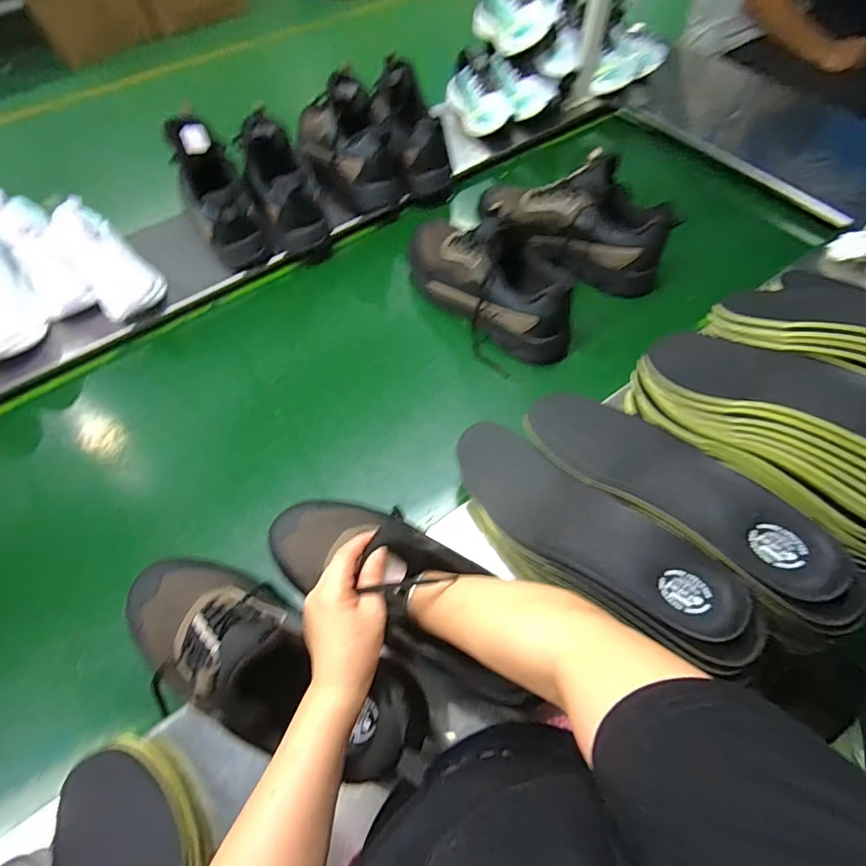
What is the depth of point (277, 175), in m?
0.690
